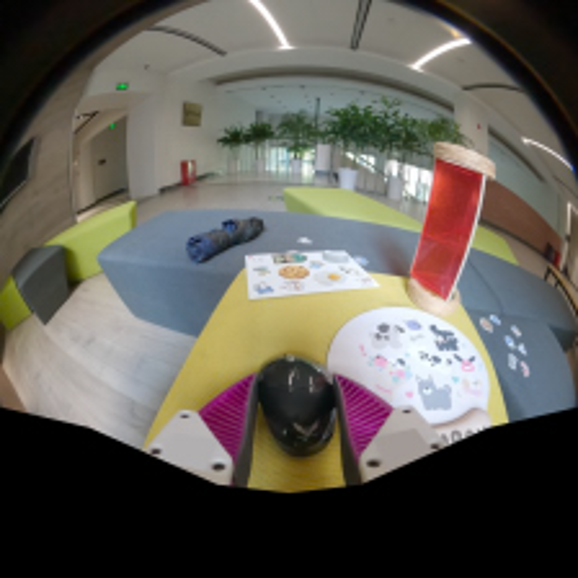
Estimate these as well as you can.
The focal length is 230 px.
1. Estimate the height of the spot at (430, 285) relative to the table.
24 mm
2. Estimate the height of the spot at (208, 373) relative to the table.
0 mm
